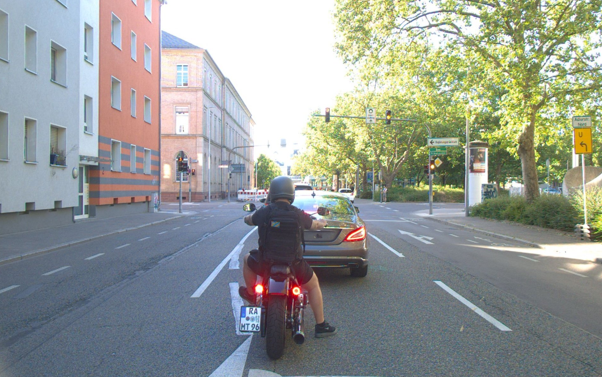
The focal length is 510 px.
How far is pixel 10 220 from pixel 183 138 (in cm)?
3332

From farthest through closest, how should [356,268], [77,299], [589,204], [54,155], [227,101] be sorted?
[227,101] > [54,155] > [589,204] > [356,268] > [77,299]

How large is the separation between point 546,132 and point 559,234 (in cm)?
1212

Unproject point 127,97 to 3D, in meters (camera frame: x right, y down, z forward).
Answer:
(-8.56, -4.28, 25.38)

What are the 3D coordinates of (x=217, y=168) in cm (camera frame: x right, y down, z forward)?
(-927, -211, 5735)

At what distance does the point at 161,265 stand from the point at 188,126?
39.6 m

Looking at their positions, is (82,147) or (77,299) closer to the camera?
(77,299)

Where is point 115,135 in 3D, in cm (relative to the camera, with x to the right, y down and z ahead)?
(-854, -231, 2374)

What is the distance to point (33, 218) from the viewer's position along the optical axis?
16788 mm

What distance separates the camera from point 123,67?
24.8 meters

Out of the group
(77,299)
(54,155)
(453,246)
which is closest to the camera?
(77,299)

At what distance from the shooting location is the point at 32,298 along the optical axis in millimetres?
7428

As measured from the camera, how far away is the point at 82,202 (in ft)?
69.7

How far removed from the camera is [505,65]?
16.7 m

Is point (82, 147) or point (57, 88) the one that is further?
point (82, 147)

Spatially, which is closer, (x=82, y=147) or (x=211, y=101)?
(x=82, y=147)

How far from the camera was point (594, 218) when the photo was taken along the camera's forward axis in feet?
50.2

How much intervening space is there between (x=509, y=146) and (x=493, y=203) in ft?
9.70

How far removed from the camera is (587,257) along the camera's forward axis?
1213 cm

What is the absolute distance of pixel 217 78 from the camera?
5718 centimetres

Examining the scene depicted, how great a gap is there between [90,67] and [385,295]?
17.8m

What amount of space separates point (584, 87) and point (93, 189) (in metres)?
20.7

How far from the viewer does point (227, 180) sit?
2496 inches
